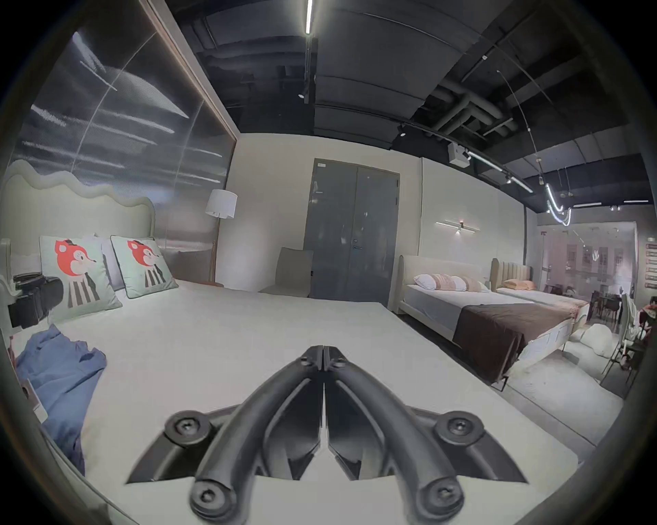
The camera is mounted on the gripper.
Operator: Taking depth into account, what's the distance between the spot at <260, 305> and the spot at <378, 219>, in m? Answer in a sentence.
Robot: As the crow flies, the spot at <260, 305> to the spot at <378, 219> is 2.5 metres.
Operator: Find the distance between the spot at <260, 305> and the camera. (Unit: m) Answer in a sentence.
Robot: Measured from the camera, the spot at <260, 305> is 1.0 metres away.
Operator: The spot at <374, 239> to the spot at <498, 290>, how far, in m? Answer in a sentence.
Robot: The spot at <374, 239> and the spot at <498, 290> are 2.9 metres apart.
Operator: Which would the camera see as farther away: the spot at <344, 97> or the spot at <378, 219>? Answer in a sentence.
Robot: Of the spot at <344, 97> and the spot at <378, 219>, the camera is farther from the spot at <378, 219>.
Operator: What depth would a depth sensor at the camera report for the spot at <357, 213>, in m? Answer in a sentence.
Robot: The z-distance from the camera to the spot at <357, 213> is 2.9 metres.
Operator: what depth is the spot at <374, 239> at
(Unit: m) Answer in a sentence.
Robot: From the viewpoint of this photo, the spot at <374, 239> is 3.0 metres away.
Operator: What depth would a depth sensor at the camera report for the spot at <476, 205>, in m? Answer in a sentence.
Robot: From where the picture was taken, the spot at <476, 205> is about 3.1 metres away.
